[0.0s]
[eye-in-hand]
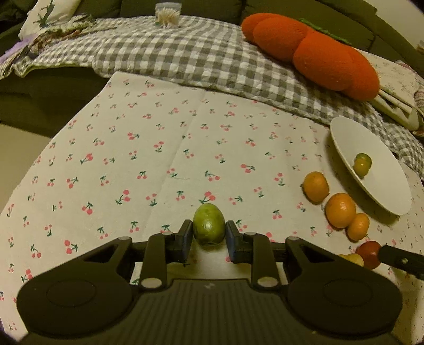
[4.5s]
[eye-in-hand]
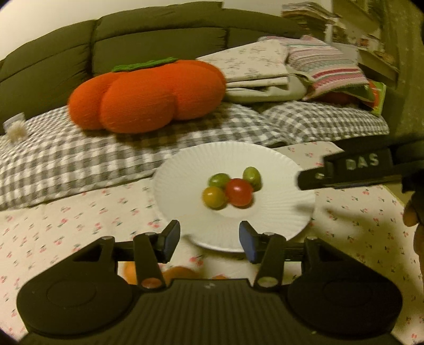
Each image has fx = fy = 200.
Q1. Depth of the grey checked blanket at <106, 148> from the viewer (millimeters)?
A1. 306 mm

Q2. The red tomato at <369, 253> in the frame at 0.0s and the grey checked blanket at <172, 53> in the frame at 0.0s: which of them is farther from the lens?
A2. the grey checked blanket

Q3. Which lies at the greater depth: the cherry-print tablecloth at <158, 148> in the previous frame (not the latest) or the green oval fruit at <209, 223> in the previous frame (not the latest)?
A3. the cherry-print tablecloth

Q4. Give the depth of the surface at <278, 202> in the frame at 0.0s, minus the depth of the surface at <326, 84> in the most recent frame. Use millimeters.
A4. -261 mm

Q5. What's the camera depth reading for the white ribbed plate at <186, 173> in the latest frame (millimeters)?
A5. 292 mm

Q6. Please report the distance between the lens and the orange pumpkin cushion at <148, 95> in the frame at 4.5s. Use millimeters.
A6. 281 mm

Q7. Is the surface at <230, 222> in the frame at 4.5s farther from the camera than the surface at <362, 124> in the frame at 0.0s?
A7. no

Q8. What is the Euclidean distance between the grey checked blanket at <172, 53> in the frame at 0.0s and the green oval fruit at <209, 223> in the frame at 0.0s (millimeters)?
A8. 323 mm

